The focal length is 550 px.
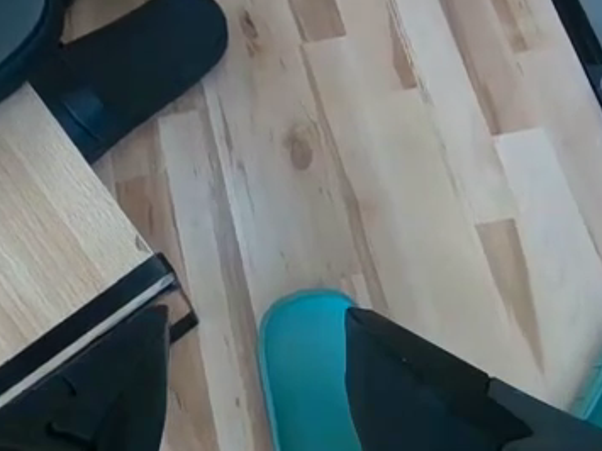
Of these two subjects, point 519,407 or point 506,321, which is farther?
point 506,321

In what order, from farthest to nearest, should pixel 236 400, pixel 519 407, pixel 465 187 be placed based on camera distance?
pixel 465 187, pixel 236 400, pixel 519 407

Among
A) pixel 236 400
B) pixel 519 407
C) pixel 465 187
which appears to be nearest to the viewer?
pixel 519 407

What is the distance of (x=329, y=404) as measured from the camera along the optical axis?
1.258 feet

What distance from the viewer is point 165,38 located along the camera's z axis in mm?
452

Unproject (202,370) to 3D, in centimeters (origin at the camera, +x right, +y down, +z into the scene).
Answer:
(-7.3, 10.7, 39.6)

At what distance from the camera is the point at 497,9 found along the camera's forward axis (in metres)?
0.52

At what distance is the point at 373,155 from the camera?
46.4 centimetres

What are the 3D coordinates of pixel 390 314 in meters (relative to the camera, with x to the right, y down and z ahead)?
(0.065, 0.067, 0.423)

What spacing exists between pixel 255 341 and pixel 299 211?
10.9 cm

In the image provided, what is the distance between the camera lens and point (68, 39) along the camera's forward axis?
0.48 m

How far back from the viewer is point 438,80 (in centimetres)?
49.1

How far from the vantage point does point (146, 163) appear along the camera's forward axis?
44.3cm

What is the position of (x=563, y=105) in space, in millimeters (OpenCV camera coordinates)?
(213, -98, 492)

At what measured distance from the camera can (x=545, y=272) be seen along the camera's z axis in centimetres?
44.5

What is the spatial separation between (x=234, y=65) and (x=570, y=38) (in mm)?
290

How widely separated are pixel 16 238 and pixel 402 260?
0.28m

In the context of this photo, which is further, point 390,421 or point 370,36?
point 370,36

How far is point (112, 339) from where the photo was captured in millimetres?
83

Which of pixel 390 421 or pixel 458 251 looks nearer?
pixel 390 421

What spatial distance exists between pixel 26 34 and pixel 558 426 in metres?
0.30

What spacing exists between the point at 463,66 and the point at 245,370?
0.32 meters

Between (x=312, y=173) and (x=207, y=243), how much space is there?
103mm
